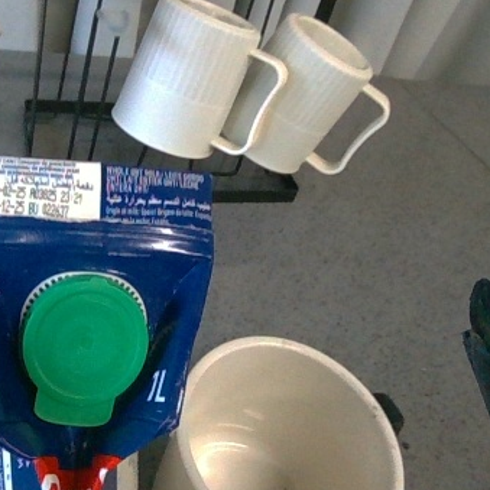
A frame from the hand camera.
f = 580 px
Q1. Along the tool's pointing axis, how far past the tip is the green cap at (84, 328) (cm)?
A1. Roughly 2.0 cm.

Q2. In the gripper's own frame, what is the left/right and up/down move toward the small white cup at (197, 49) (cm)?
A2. Right: 1.1 cm; down: 5.2 cm.

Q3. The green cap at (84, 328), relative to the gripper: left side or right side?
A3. Left.

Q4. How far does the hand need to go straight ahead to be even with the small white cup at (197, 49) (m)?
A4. Roughly 0.285 m.

